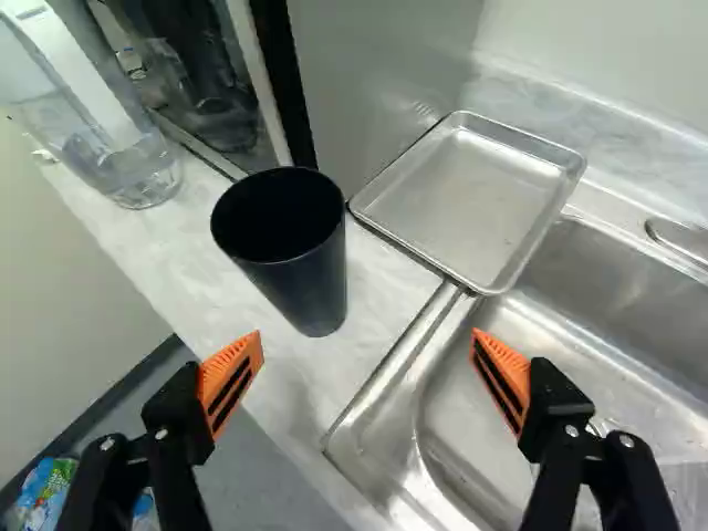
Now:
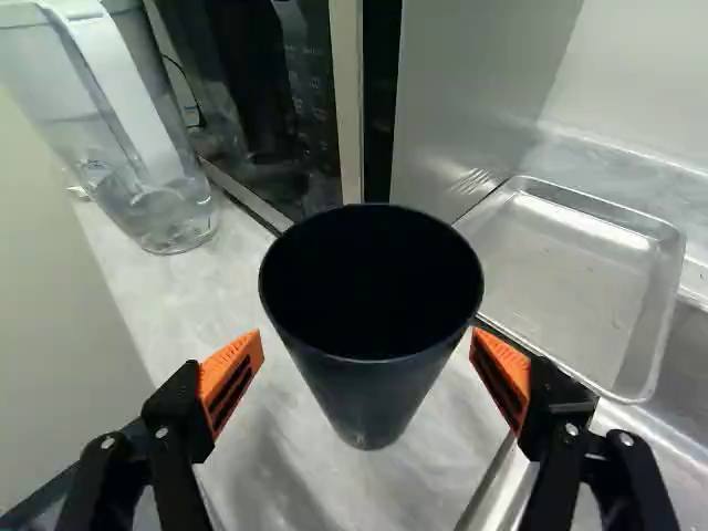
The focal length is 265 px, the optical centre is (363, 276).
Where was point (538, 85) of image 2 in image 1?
[461, 22]
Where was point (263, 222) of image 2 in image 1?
[223, 172]
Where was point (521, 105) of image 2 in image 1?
[445, 45]
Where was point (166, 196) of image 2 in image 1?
[129, 155]
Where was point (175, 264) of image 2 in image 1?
[150, 217]
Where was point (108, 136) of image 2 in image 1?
[69, 109]
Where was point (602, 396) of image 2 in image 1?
[479, 291]
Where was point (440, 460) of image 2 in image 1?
[366, 338]
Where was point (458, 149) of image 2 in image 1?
[377, 99]
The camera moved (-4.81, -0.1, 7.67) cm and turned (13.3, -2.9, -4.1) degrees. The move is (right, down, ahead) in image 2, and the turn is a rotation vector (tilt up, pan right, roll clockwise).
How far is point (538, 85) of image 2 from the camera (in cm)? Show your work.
Same point in image 1: (461, 22)
Lens distortion: too large to triangulate
Estimated depth ≈ 32.4 cm
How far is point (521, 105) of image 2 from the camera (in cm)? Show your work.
Same point in image 1: (445, 45)
Lens distortion: small
Corrected for the turn = (445, 45) rotated by (-13.3, 2.9, 4.1) degrees = (459, 139)
Parallax in x = 459 - 521 = -62 px
Pixels from centre = 459 - 363 = 96 px
Depth = (focal length · move right - pixels from centre · move ahead) / parallax = (265 · (-4.81) - 96 · 7.67) / (-62) = (-1274.65 - 736.32) / (-62) = -2010.97 / (-62) = 32.4 cm
